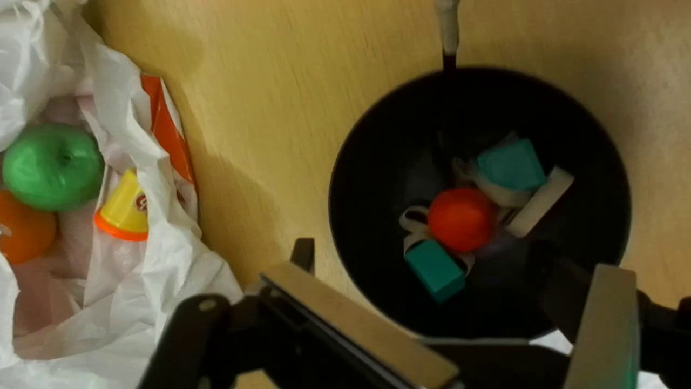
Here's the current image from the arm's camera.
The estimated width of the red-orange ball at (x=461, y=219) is 4.6cm.
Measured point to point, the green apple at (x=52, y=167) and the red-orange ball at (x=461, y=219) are 34.2cm apart.
